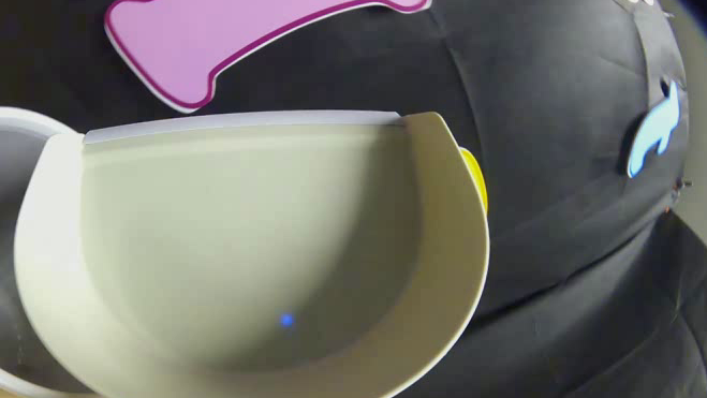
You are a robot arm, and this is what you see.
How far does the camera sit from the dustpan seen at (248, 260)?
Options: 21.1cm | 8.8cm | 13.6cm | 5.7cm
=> 13.6cm
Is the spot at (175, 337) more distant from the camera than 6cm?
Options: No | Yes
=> Yes
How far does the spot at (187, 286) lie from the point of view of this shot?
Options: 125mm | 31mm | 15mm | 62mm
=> 125mm
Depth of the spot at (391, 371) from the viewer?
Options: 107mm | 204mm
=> 107mm
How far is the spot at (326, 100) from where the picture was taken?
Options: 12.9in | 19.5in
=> 12.9in
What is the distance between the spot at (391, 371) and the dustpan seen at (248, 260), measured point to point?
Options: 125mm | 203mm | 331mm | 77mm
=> 77mm
